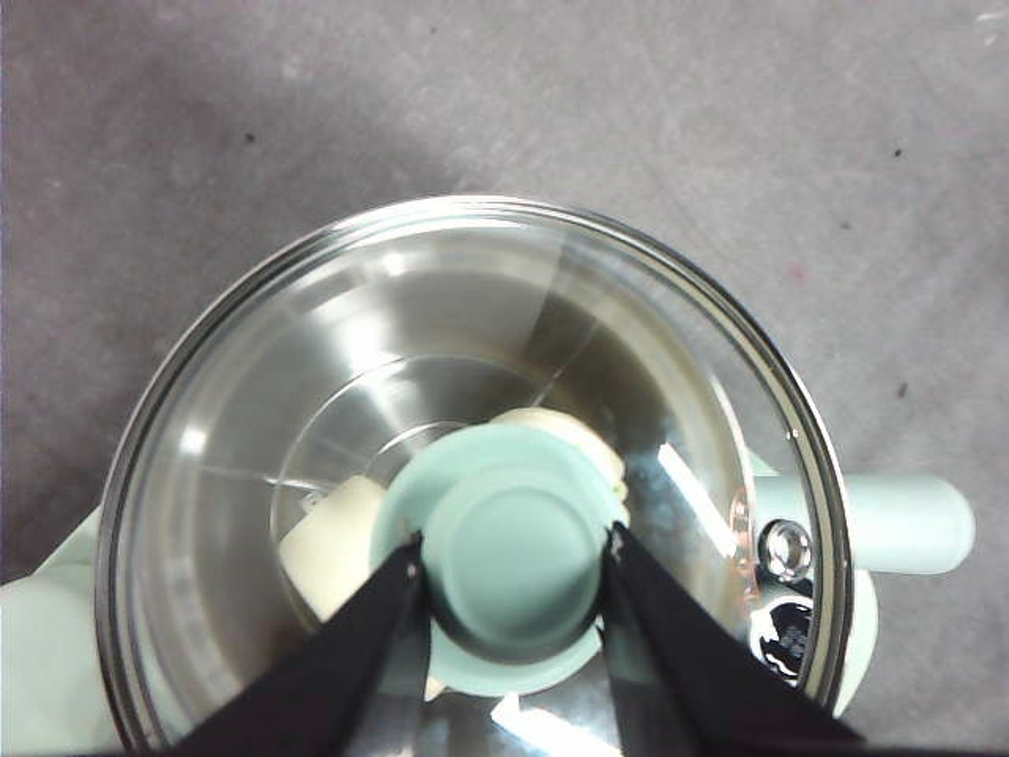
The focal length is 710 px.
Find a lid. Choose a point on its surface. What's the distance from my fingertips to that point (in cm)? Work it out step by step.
Where the fingertips would meet: at (521, 551), depth ~ 12.3 cm
Lid: at (237, 481), depth ~ 16.9 cm
Forward = object depth - fingertip depth = 16.9 - 12.3 = 4.6 cm
Right of the fingertips ~ -6.6 cm
Down from the fingertips ~ -0.6 cm
Straight-line distance = sqrt(forward**2 + right**2 + down**2) = sqrt(4.6**2 + (-6.6)**2 + (-0.6)**2) = 8.1 cm
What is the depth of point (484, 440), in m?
0.124
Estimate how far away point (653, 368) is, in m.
0.182
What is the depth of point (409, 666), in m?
0.094
